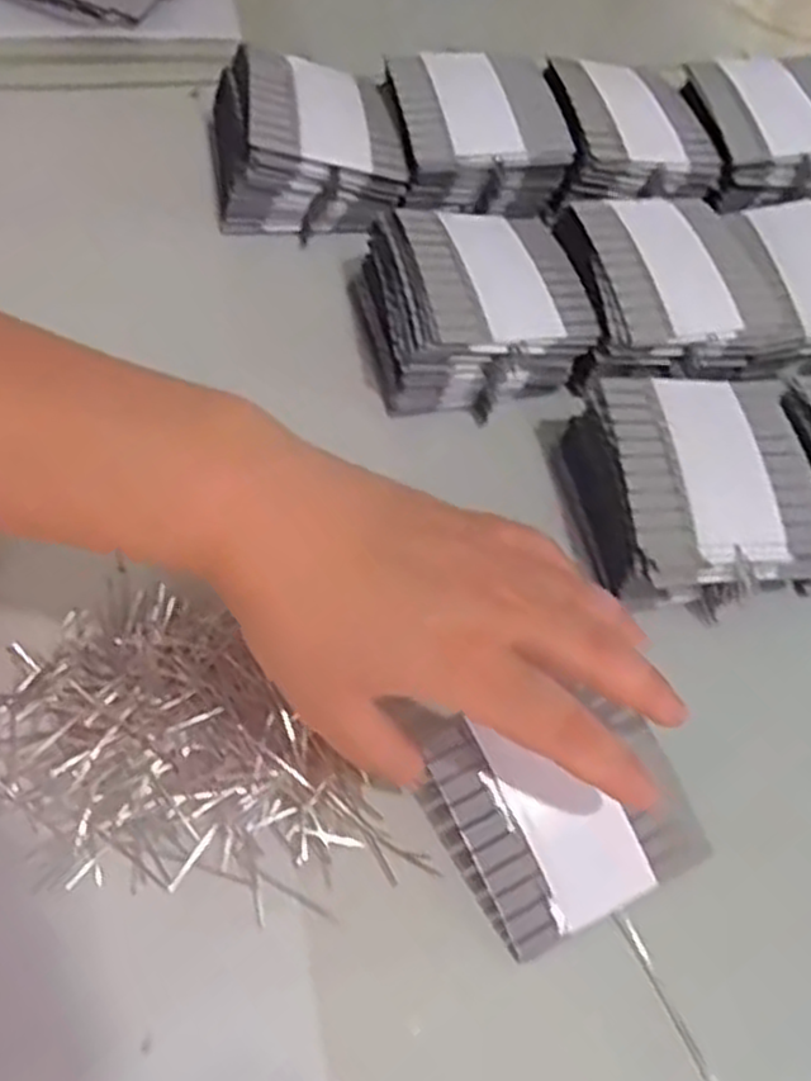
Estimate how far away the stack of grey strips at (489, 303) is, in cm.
43.1
